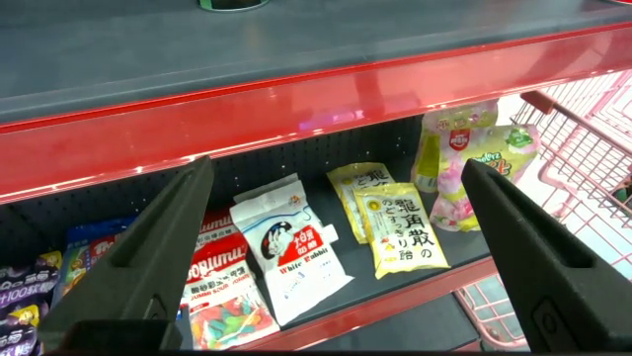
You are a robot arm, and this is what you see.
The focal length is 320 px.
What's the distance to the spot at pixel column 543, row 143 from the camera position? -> About 57.8 cm from the camera.
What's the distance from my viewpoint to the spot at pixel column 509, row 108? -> About 60.9 cm.
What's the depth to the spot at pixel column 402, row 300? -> Roughly 55.2 cm.
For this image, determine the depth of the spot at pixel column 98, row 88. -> Maybe 17.8 cm.
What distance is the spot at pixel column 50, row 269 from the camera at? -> I'd estimate 53.6 cm.
